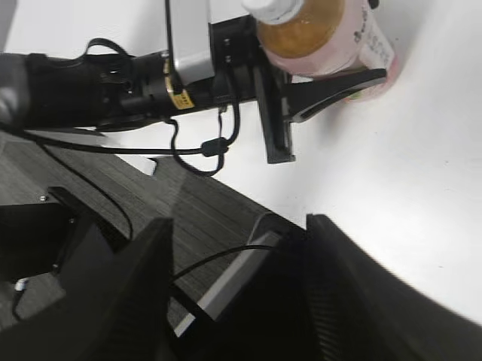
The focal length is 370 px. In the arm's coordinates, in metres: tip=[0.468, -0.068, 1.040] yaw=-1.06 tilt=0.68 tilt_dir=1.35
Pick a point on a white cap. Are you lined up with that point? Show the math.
White cap: pixel (269, 11)
Spot straight below the gripper: (380, 194)
Offset right in the picture ≈ -0.014 m
Offset up in the picture ≈ 0.100 m
Picture right, in the arm's axes = (cos(yaw), sin(yaw)) = (cos(-1.06), sin(-1.06)) = (0.489, -0.872)
Picture up, in the arm's axes = (-sin(yaw), cos(yaw)) = (0.872, 0.489)
Move = offset right * picture right + offset up * picture up = -0.014 * (0.489, -0.872) + 0.100 * (0.872, 0.489) = (0.080, 0.061) m
New position = tip + move = (0.468, -0.068) + (0.080, 0.061) = (0.548, -0.007) m
Length of the move = sqrt(0.080^2 + 0.061^2) = 0.101 m
Lined up (within 0.02 m)? 0.101 >= 0.02, so no
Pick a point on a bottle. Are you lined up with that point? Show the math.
Bottle: pixel (317, 39)
Spot straight below the gripper: (380, 194)
Offset right in the picture ≈ -0.004 m
Offset up in the picture ≈ 0.096 m
Picture right, in the arm's axes = (cos(yaw), sin(yaw)) = (cos(-1.06), sin(-1.06)) = (0.489, -0.872)
Picture up, in the arm's axes = (-sin(yaw), cos(yaw)) = (0.872, 0.489)
Move = offset right * picture right + offset up * picture up = -0.004 * (0.489, -0.872) + 0.096 * (0.872, 0.489) = (0.082, 0.050) m
New position = tip + move = (0.468, -0.068) + (0.082, 0.050) = (0.550, -0.018) m
Length of the move = sqrt(0.082^2 + 0.050^2) = 0.096 m
Lined up (within 0.02 m)? 0.096 >= 0.02, so no
